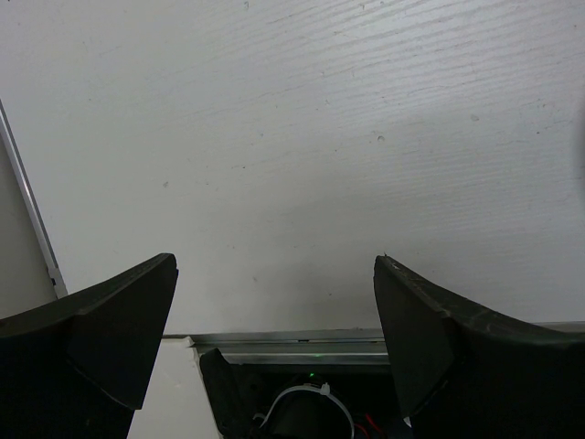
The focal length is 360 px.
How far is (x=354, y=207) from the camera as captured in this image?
0.24m

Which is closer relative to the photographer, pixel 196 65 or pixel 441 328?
pixel 441 328

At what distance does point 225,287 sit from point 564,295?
0.767ft

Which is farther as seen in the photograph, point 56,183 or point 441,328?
point 56,183

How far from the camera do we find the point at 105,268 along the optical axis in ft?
1.10

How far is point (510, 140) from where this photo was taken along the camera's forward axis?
205 millimetres

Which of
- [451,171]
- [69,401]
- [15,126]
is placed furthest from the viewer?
[15,126]

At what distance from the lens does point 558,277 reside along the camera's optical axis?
21.5 centimetres

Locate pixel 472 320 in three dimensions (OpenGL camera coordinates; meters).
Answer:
(0.041, -0.021, -0.078)

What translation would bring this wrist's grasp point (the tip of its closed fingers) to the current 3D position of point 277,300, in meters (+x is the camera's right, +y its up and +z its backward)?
(-0.001, -0.044, -0.134)

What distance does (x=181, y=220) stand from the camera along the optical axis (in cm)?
29.4

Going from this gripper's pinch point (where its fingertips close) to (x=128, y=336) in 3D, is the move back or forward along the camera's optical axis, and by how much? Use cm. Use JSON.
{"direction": "back", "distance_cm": 4.4}

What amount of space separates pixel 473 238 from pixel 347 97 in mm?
120

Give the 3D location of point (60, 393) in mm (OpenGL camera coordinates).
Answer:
(-47, -36, -75)

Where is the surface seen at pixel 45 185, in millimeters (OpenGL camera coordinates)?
(-227, 36, -336)

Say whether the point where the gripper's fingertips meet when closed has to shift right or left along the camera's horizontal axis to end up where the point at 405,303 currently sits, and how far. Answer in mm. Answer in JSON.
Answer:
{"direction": "right", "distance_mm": 42}

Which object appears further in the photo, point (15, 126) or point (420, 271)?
point (15, 126)

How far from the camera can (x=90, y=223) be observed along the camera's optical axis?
32.8cm

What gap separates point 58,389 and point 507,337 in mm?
89

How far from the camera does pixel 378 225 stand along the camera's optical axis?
24.2 centimetres

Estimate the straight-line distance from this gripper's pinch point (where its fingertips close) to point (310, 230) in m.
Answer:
0.11

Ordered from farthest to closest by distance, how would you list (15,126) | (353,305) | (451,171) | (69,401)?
(15,126)
(353,305)
(451,171)
(69,401)

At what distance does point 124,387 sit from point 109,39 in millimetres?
271

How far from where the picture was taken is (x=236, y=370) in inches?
12.21

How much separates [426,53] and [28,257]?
44.6 centimetres

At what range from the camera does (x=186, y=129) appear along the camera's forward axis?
27.2 cm
